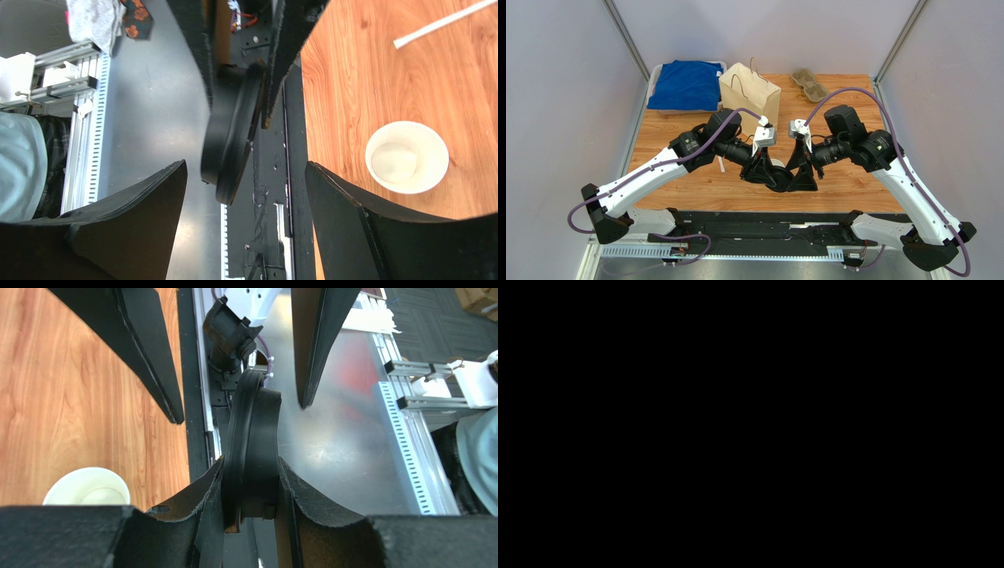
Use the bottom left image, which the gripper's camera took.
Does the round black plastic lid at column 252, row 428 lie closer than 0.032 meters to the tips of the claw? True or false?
False.
